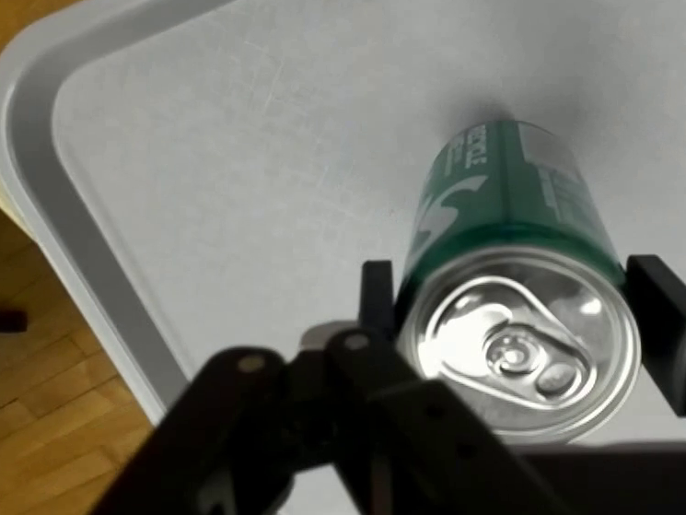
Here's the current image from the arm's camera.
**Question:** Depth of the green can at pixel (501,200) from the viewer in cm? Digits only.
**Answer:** 15.8

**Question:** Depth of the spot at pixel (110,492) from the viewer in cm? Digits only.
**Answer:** 9.0

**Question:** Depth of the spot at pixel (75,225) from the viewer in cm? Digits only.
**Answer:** 30.1

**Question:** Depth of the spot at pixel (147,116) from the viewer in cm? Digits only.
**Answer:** 27.9

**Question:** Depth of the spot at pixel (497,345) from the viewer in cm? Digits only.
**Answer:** 14.5

